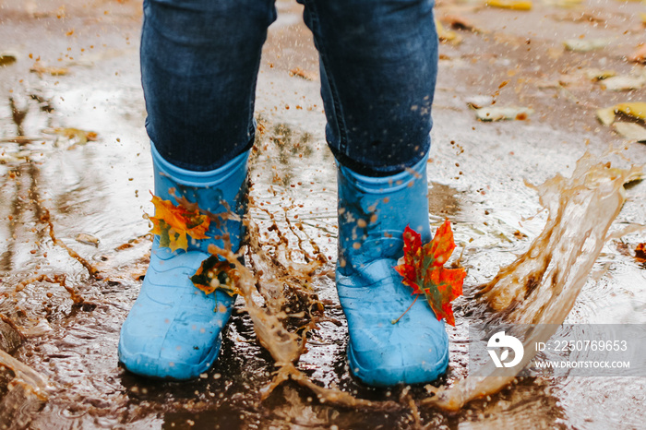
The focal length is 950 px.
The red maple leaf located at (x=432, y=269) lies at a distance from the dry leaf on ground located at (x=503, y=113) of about 21.6 inches.
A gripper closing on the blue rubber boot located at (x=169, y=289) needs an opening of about 2.9 inches.
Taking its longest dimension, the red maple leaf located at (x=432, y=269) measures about 3.4 inches.
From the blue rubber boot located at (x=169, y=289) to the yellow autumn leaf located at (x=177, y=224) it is 2.1 inches.
